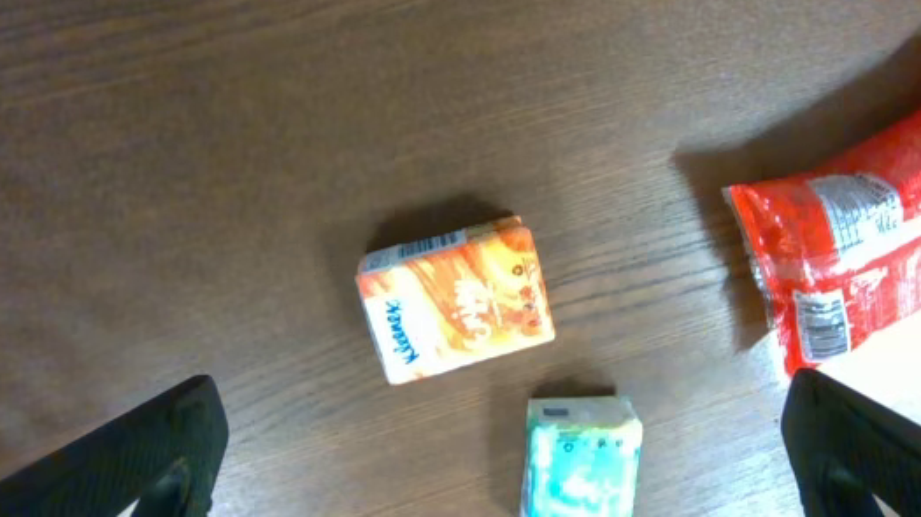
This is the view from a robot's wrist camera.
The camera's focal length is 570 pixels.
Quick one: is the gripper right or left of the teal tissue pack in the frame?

left

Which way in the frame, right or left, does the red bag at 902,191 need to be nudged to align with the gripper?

left

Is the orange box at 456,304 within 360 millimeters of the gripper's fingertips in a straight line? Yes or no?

yes

